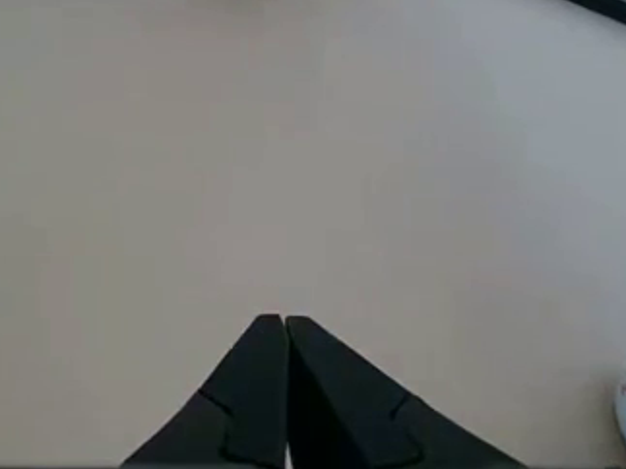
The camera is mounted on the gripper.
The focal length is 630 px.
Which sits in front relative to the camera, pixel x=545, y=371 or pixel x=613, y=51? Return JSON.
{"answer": "pixel x=545, y=371"}
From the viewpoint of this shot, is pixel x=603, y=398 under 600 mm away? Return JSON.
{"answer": true}
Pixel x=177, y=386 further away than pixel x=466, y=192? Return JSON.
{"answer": false}
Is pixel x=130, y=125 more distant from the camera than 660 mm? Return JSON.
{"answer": false}
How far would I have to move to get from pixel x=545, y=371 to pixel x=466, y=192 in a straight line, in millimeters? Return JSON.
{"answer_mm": 111}
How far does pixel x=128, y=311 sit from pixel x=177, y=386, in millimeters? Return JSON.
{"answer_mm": 38}
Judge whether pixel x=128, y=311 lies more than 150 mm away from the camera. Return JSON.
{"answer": true}
